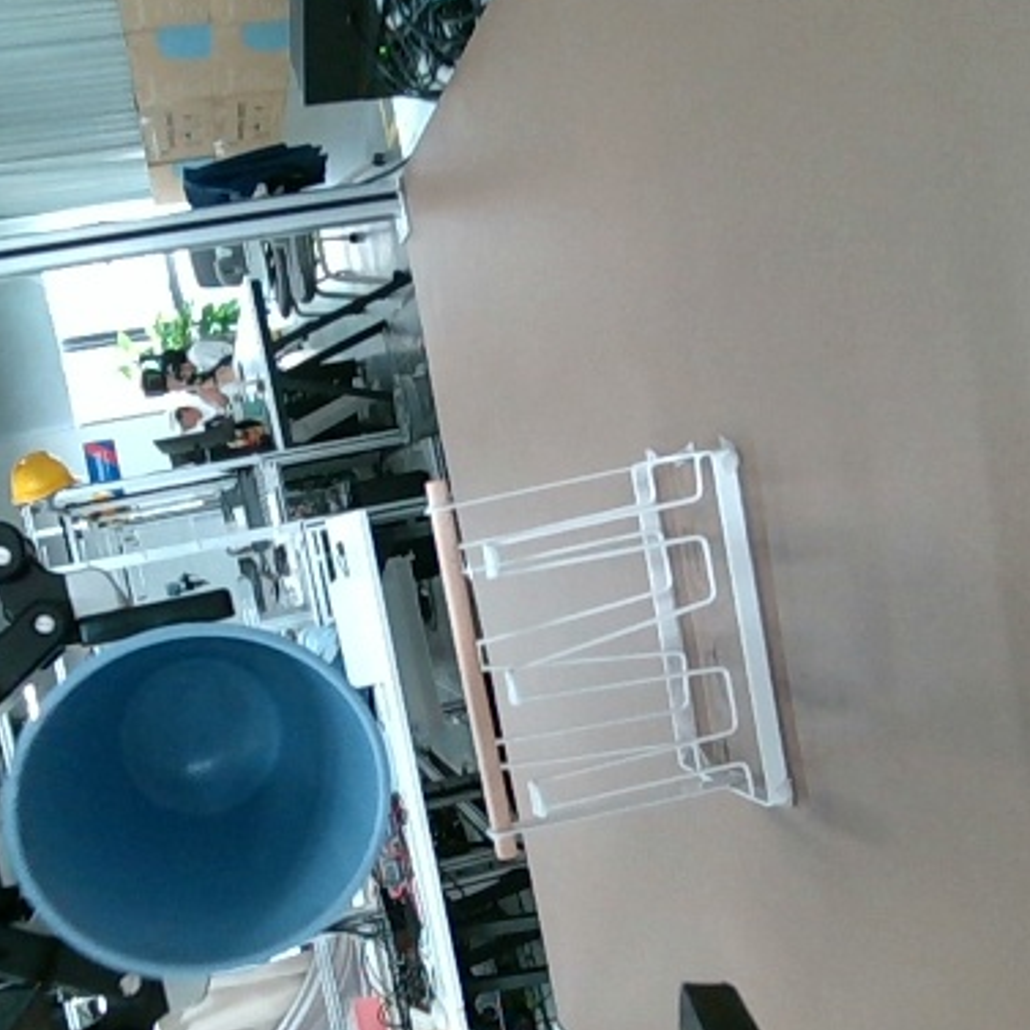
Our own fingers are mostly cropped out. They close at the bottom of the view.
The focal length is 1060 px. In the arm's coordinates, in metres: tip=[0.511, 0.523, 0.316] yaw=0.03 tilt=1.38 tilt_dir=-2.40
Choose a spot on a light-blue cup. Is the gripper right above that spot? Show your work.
Light-blue cup: at (200, 780)
Going straight down, the gripper lands: right of the image
Offset right in the image ≈ -0.083 m
Offset up in the image ≈ -0.049 m
Image right, in the arm's axes = (cos(yaw), sin(yaw)) = (cos(0.03), sin(0.03)) = (1.000, 0.030)
Image up, in the arm's axes = (-sin(yaw), cos(yaw)) = (-0.030, 1.000)
Move = offset right * image right + offset up * image up = -0.083 * (1.000, 0.030) + (-0.049) * (-0.030, 1.000) = (-0.082, -0.051) m
Goal = tip + move = (0.511, 0.523) + (-0.082, -0.051) = (0.429, 0.472) m
Distance to move = sqrt((-0.082)^2 + (-0.051)^2) = 0.097 m
Lined up (within 0.02 m)? 0.097 >= 0.02, so no
